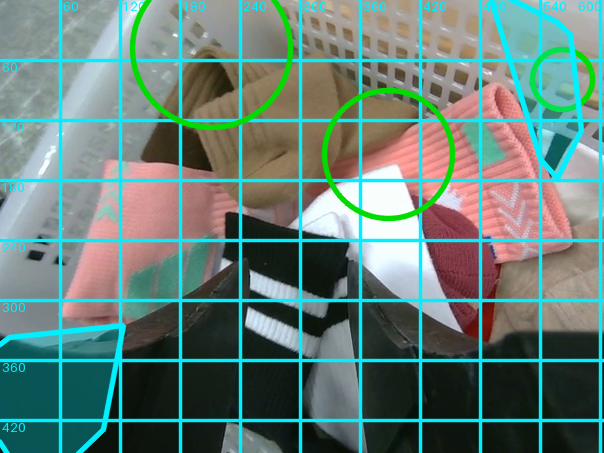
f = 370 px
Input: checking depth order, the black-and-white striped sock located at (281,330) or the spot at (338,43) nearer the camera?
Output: the black-and-white striped sock located at (281,330)
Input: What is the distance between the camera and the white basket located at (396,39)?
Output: 0.173 meters
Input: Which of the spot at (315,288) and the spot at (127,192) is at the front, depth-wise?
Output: the spot at (315,288)
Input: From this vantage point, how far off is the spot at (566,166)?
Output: 0.162 meters
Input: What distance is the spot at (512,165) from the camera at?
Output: 0.158 meters
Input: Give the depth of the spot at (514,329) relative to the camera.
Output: 0.168 meters
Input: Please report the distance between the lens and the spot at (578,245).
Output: 0.163 meters
